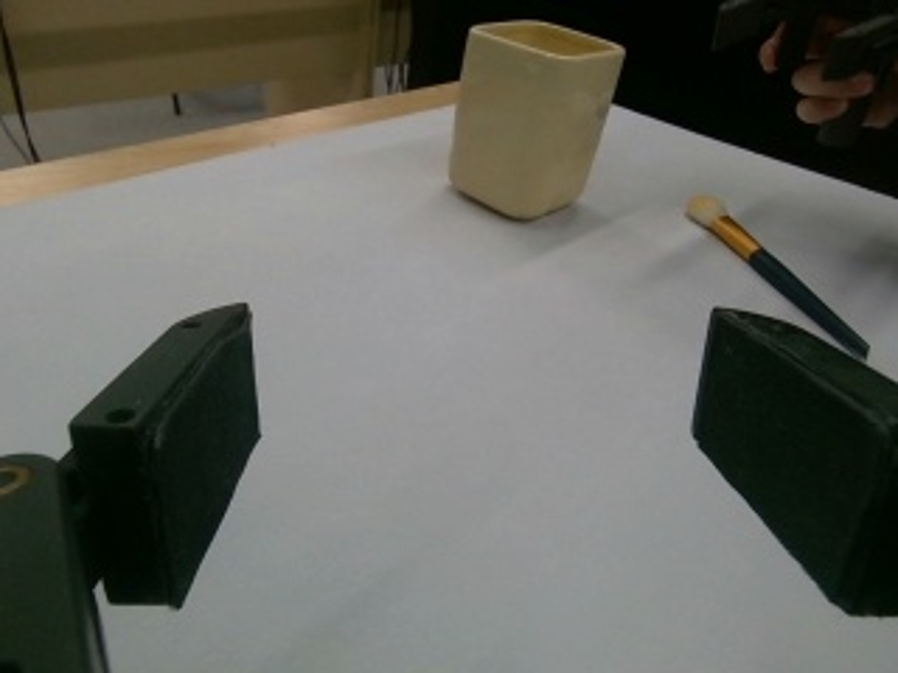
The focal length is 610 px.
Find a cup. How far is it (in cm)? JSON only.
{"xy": [540, 71], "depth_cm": 36.1}
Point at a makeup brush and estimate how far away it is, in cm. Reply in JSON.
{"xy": [705, 211], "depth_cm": 44.5}
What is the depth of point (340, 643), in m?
0.18
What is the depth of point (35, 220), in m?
0.36
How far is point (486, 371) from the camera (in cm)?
29.3
